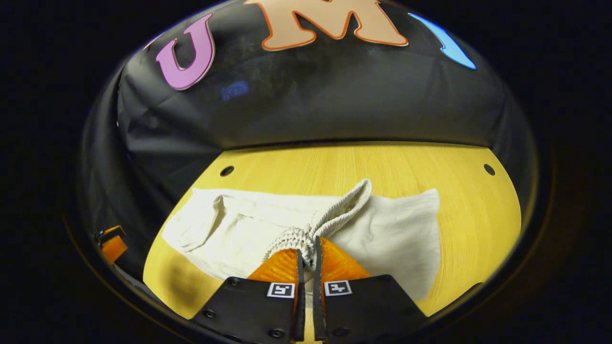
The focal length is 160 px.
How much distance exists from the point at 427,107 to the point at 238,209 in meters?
0.486

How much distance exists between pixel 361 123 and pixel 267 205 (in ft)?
0.947

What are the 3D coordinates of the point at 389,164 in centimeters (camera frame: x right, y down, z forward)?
(17.8, -2.9, 29.5)

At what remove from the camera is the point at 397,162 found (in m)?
0.293

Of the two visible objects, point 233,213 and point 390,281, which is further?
point 233,213

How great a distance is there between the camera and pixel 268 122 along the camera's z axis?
37.2cm

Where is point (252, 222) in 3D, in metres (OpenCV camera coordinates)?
(-0.089, 0.088, 0.231)

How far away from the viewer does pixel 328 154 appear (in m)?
0.363

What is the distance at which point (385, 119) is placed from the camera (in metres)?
0.305

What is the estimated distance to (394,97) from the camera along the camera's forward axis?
0.834 ft

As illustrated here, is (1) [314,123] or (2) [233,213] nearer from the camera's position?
(2) [233,213]

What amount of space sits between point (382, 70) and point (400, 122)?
15.1cm

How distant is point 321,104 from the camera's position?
30.7 centimetres

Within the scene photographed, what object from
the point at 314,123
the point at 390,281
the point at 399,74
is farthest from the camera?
the point at 314,123

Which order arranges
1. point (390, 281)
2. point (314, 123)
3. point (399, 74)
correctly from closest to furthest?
1. point (390, 281)
2. point (399, 74)
3. point (314, 123)

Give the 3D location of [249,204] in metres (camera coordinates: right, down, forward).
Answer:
(-0.102, 0.058, 0.259)

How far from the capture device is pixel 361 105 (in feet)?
0.950

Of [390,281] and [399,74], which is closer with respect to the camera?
[390,281]

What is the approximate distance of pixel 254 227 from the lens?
22.3 cm

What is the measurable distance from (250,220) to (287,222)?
7.2 centimetres

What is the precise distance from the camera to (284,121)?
0.361 meters

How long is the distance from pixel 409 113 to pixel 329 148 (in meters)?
0.230

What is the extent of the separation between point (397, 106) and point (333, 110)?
15.3 centimetres
